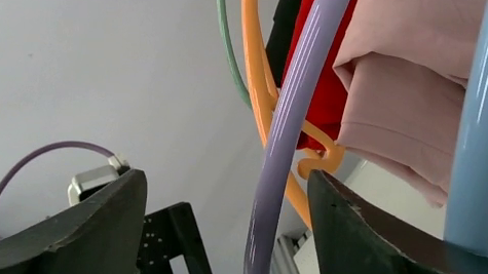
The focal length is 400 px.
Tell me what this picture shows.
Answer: A gripper's black fingers are close to several colourful plastic strips that look like hangers, with folded pink fabric and some red fabric nearby.
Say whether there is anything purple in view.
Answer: Yes, there is a long purple plastic strip between the black fingers.
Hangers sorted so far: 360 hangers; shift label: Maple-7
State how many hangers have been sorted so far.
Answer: 360 hangers
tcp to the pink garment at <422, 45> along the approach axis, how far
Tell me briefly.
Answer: Around 10.4 cm forward.
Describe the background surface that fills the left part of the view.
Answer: It is a plain, smooth grey surface.
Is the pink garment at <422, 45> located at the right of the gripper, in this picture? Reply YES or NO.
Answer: YES
